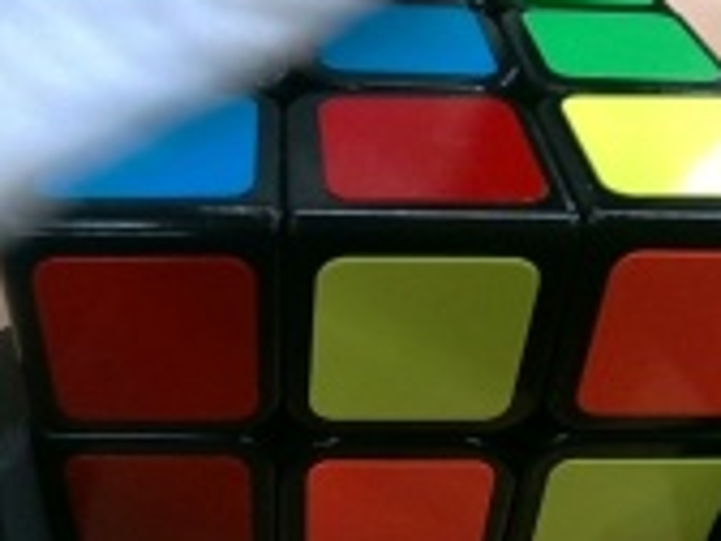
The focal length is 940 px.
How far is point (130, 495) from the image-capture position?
7.6cm

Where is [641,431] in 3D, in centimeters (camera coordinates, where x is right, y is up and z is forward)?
(2.3, -1.3, 7.7)

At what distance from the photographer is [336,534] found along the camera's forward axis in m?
0.080

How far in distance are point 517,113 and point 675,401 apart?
0.026 m

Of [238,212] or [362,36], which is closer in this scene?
[238,212]

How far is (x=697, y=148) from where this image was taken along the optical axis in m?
0.073

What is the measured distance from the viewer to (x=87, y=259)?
6.4cm

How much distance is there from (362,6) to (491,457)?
1.67 inches

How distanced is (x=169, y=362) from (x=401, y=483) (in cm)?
2.2

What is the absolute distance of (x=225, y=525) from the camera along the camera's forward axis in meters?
0.079

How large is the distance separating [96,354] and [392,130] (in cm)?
2.8

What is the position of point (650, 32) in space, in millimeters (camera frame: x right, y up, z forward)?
(26, 22, 88)

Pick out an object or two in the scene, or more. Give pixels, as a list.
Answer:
- white wipe [92,36]

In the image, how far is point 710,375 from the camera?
0.074m

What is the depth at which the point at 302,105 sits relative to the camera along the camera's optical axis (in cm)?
7.6

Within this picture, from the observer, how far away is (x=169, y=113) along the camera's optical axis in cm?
7.4
